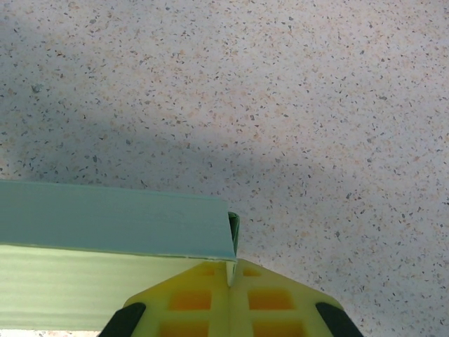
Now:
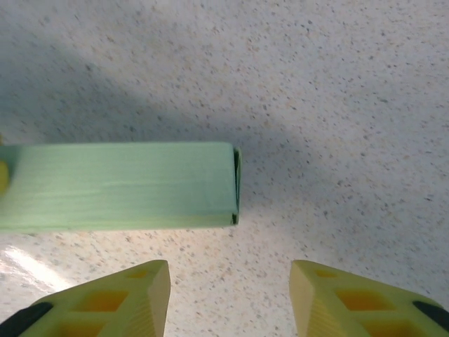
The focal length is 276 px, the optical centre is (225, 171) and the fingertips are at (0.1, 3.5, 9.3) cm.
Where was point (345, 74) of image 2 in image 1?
[337, 71]
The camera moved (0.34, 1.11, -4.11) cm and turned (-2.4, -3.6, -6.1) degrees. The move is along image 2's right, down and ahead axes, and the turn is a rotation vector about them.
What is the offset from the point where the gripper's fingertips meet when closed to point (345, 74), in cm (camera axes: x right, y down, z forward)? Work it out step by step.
Same point in image 1: (337, 71)
Lens distortion: small
With the camera's turn undone = (337, 71) rotated by (2.4, 3.6, 6.1) degrees = (371, 69)
Disparity in x = 371 - 345 = 26 px
Pixels from centre = 371 - 225 = 146 px
Depth = (focal length × move right - pixels from centre × move ahead) / disparity = (276 × 0.34 - 146 × (-4.11)) / 26 = (93.84 - (-600.06)) / 26 = 693.9 / 26 = 26.7 cm
Right of the camera = (x - centre x) × depth / focal length = (345 - 225) × 26.7 / 276 = 11.6 cm
Down from the camera = (y - centre y) × depth / focal length = (74 - 171) × 26.7 / 276 = -9.4 cm
Offset = (right, down, depth) - fingertips = (11.6, -9.4, 26.7) - (0.1, 3.5, 9.3) = (11.5, -12.9, 17.4) cm
Would closing now pinch that exact spot? no
